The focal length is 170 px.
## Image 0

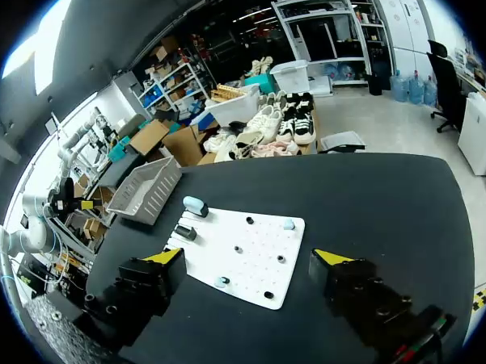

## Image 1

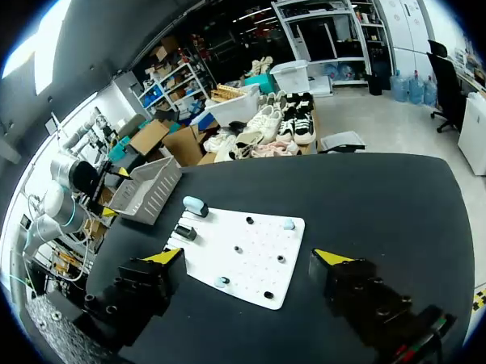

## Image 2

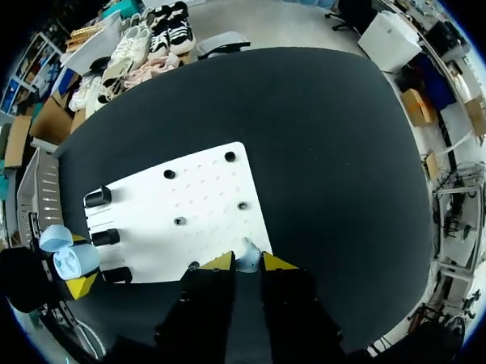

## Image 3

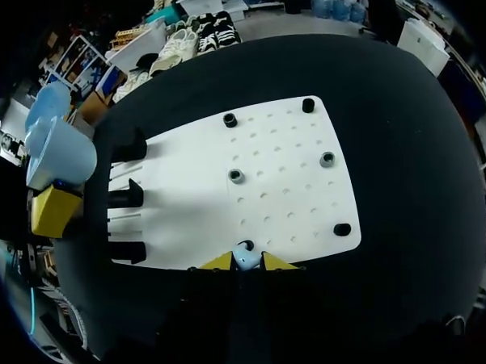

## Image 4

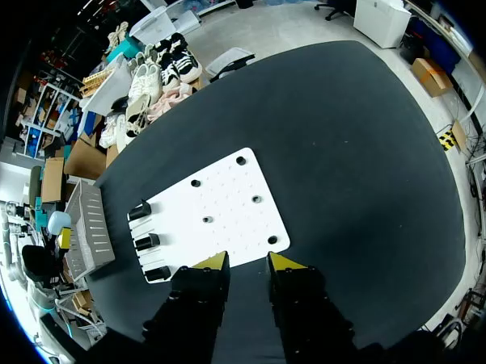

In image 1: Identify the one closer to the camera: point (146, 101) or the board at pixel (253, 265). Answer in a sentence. That's the board at pixel (253, 265).
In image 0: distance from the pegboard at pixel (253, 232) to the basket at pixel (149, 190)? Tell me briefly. Roughly 34.2 cm in a straight line.
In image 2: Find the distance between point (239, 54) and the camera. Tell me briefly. Around 24.1 cm.
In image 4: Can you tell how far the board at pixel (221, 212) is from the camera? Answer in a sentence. I'd say 24.8 cm.
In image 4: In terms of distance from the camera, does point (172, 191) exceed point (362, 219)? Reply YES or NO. YES
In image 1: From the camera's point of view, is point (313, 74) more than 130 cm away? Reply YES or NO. YES
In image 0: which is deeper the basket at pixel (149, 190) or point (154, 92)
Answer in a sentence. It's point (154, 92).
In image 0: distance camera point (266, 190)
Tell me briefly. About 36.8 cm from the camera.
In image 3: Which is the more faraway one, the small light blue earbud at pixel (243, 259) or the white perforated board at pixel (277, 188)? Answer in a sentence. It's the white perforated board.
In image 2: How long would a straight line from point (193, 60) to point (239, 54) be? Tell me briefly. Roughly 53.4 cm in a straight line.
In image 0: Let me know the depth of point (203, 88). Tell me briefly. 313.5 cm or so.
